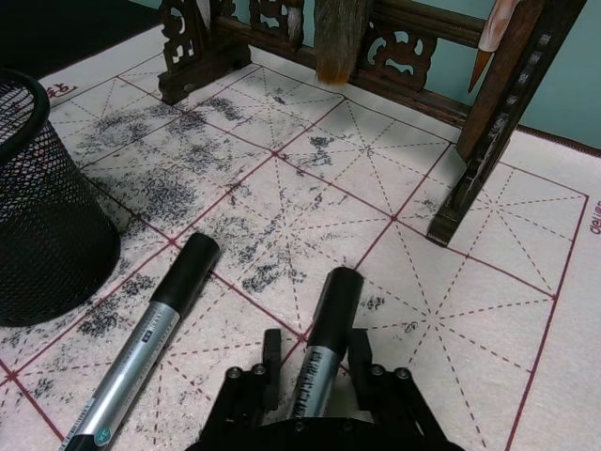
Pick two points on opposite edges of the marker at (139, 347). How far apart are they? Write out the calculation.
Real size ≈ 1.6 cm
Edges: (127, 340), (156, 357)
Size in pixels = √((156 - 127)² + (357 - 340)²) = 34 px
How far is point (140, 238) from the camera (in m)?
0.227
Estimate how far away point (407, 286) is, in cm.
20.7
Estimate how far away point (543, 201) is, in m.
0.248
